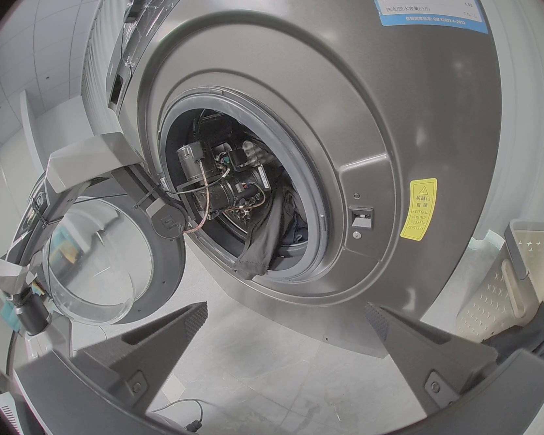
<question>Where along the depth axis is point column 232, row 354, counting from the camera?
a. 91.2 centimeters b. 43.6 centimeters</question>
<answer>b. 43.6 centimeters</answer>
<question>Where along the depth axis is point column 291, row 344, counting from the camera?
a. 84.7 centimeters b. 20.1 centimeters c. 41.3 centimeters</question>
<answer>c. 41.3 centimeters</answer>
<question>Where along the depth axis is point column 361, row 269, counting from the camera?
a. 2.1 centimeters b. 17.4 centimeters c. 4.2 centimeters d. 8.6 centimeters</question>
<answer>b. 17.4 centimeters</answer>
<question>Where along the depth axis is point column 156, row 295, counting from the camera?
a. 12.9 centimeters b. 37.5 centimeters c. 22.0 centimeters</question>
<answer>b. 37.5 centimeters</answer>
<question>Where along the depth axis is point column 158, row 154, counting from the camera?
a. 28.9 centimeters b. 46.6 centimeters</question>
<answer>a. 28.9 centimeters</answer>
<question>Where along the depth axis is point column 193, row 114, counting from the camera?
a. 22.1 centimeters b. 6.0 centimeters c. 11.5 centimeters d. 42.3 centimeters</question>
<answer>a. 22.1 centimeters</answer>
